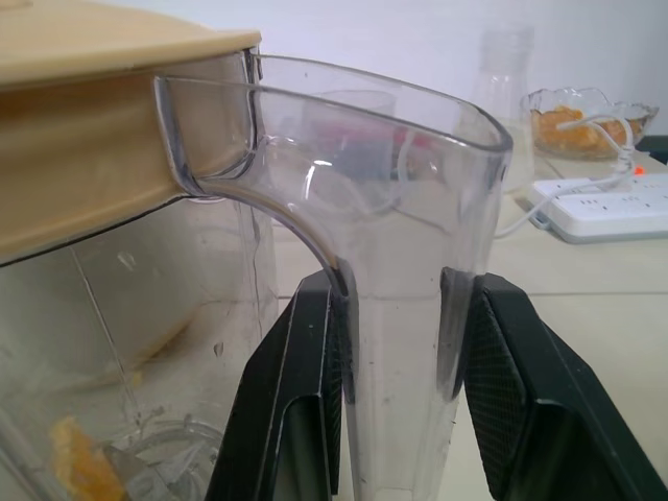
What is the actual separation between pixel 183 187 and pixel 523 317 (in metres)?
0.067

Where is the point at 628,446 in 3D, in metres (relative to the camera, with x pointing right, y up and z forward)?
(0.041, -0.027, 0.056)

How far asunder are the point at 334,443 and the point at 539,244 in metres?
0.337

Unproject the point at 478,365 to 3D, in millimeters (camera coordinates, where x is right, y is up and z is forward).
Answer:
(27, -21, 75)

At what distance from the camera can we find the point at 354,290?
3.35 inches

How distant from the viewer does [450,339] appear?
82mm

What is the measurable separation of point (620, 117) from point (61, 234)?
62.3 centimetres

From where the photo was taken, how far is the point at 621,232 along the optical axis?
1.135 feet

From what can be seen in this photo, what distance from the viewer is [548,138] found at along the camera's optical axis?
1.667ft

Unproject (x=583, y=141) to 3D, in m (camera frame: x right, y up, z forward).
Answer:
(0.315, 0.135, 0.507)

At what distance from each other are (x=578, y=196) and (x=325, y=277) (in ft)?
1.242

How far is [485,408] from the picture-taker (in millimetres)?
72

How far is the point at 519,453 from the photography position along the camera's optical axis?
0.204ft

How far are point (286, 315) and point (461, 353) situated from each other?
0.117 ft

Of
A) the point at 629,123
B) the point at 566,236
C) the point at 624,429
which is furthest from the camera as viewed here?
the point at 629,123

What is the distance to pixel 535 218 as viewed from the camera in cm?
37.8

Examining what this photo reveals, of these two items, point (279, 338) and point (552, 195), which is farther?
point (552, 195)

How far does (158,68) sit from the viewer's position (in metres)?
0.069

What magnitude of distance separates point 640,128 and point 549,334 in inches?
23.19

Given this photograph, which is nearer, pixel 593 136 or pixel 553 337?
pixel 553 337

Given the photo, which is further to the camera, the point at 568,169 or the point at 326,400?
the point at 568,169

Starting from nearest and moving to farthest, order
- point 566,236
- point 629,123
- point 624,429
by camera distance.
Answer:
1. point 624,429
2. point 566,236
3. point 629,123

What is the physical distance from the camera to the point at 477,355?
7.5 cm
